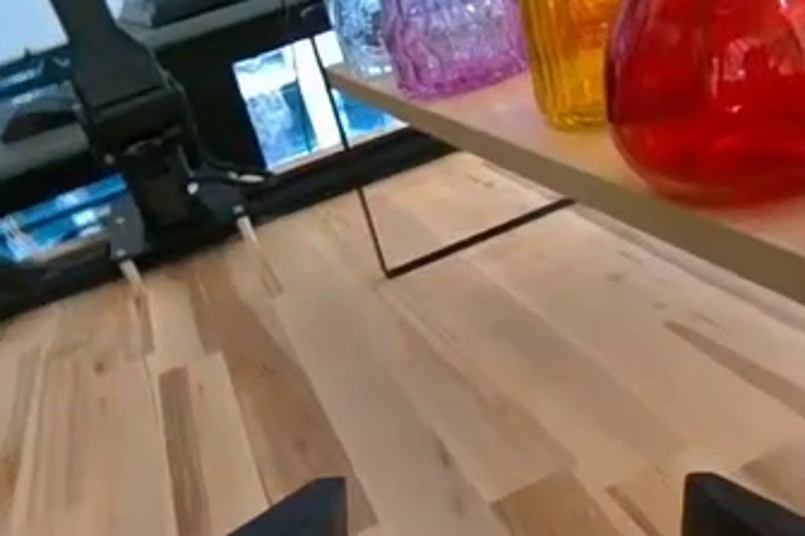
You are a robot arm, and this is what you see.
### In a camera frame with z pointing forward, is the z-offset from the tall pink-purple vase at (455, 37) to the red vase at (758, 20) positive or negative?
Negative

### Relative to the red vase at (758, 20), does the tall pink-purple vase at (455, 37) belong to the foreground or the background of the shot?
The background

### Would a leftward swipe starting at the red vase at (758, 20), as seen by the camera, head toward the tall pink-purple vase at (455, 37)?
Yes

